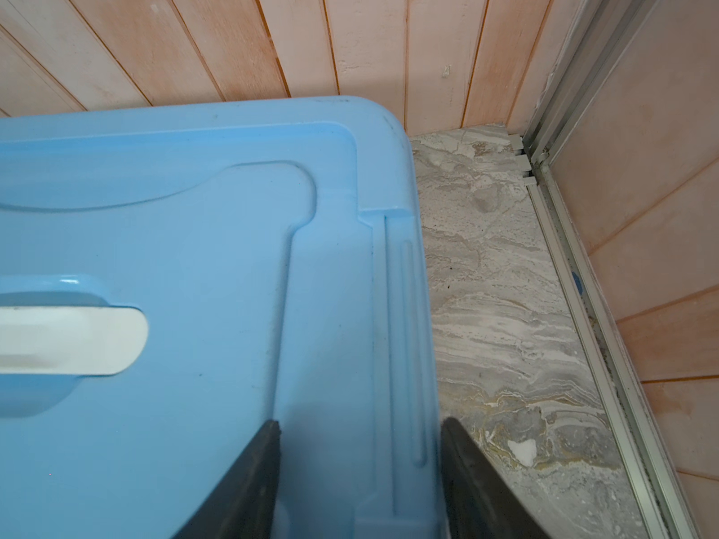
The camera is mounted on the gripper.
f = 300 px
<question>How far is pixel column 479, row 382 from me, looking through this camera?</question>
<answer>Estimated at 262 mm.</answer>
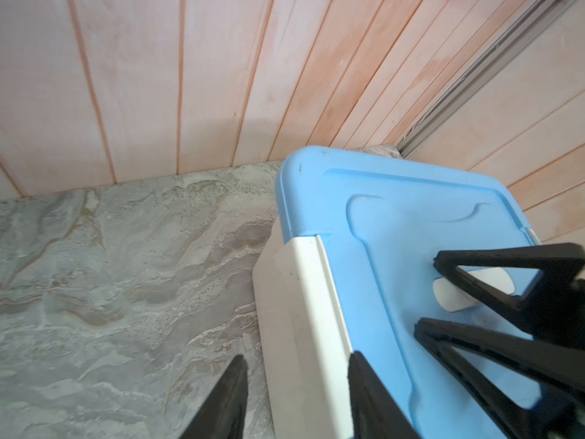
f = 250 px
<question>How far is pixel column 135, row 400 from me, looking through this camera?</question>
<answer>Estimated at 215 mm.</answer>
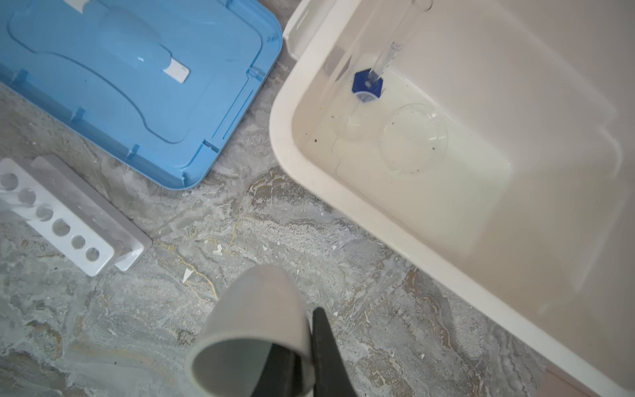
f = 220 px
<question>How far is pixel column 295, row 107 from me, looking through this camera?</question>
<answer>Estimated at 128 mm.</answer>
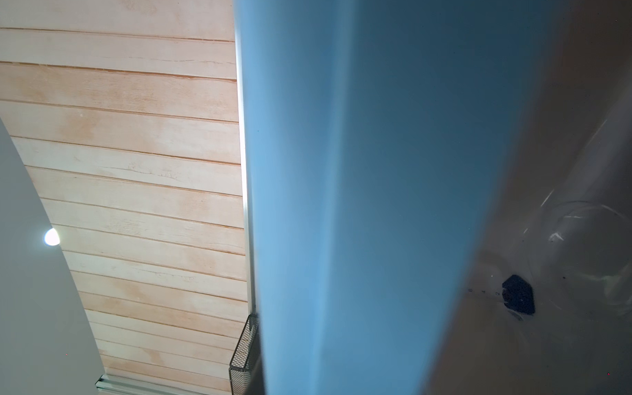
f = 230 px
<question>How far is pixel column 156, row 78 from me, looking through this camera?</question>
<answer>Estimated at 386 mm.</answer>
